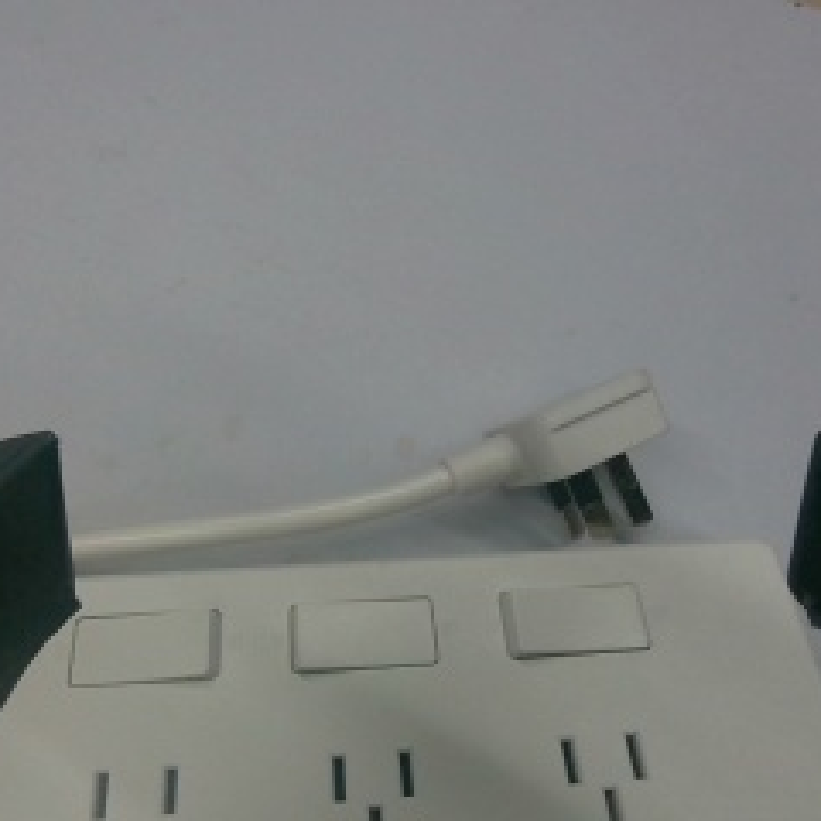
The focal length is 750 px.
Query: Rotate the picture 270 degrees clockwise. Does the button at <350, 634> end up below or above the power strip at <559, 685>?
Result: below
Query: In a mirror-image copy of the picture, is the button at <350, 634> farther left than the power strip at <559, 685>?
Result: no
